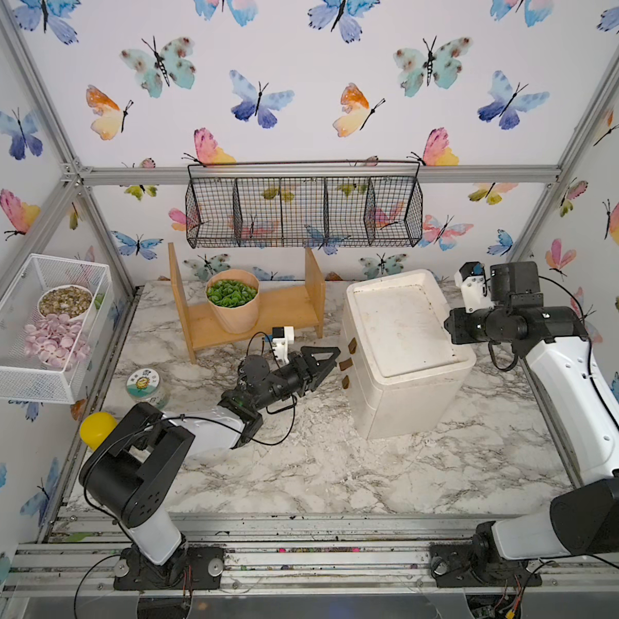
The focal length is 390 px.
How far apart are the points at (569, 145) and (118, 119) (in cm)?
103.7
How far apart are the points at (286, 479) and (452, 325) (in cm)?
48.5
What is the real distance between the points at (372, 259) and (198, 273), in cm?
55.5
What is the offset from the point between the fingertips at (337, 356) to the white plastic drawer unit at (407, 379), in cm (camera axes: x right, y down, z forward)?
12.4, 3.7, -7.4
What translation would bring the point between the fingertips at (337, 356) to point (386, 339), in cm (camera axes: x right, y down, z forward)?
10.1, -3.5, 0.1
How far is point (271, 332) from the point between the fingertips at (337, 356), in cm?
14.7
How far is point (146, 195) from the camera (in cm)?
102.0
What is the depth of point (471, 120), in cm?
88.9
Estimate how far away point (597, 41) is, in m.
0.754
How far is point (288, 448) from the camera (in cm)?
91.1
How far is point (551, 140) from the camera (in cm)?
92.3
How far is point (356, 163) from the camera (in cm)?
96.9
